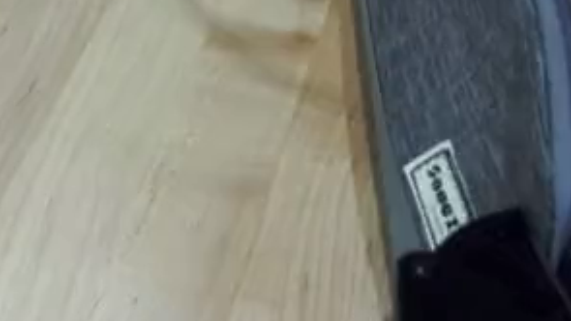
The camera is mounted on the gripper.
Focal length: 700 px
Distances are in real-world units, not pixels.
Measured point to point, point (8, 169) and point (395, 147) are fifteen centimetres apart.
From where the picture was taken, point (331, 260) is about twenty-six centimetres away.
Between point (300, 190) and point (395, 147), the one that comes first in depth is point (395, 147).
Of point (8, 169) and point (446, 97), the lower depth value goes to point (446, 97).
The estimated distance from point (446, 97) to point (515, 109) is three centimetres.
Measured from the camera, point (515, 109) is twenty centimetres away.
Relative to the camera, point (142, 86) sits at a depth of thirty centimetres.
